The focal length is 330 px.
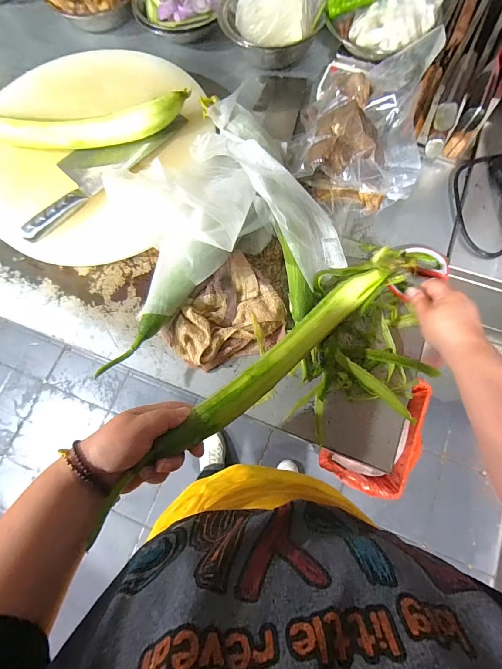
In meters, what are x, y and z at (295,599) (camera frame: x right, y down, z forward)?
(0.027, 0.160, 0.196)

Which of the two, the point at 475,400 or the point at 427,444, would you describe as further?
the point at 427,444

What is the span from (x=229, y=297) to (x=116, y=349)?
0.190m

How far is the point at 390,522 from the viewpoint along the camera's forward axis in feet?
3.612

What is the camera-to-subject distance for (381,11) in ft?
1.693

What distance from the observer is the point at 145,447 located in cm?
30.1

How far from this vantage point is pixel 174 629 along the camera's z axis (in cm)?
17.5

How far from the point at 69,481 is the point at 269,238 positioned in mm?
411

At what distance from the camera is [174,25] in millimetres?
623

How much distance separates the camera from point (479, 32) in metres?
0.493

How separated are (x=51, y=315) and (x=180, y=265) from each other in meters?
0.232

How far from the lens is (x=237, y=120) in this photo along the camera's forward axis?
1.656ft

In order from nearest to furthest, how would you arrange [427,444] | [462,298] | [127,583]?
[127,583] < [462,298] < [427,444]

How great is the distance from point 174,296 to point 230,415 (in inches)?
7.33

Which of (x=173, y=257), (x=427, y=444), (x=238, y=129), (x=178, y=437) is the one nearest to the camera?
(x=178, y=437)

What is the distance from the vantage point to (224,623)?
0.182m

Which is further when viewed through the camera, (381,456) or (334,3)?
(334,3)

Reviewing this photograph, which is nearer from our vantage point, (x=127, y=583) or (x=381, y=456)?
(x=127, y=583)

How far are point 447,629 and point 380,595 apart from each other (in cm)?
3.6

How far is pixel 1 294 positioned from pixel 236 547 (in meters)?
0.529

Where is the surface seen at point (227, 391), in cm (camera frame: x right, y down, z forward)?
(-2.5, 6.1, 34.9)

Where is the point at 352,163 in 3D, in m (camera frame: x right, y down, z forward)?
(0.153, -0.256, 0.488)

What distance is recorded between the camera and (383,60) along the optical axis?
21.58 inches
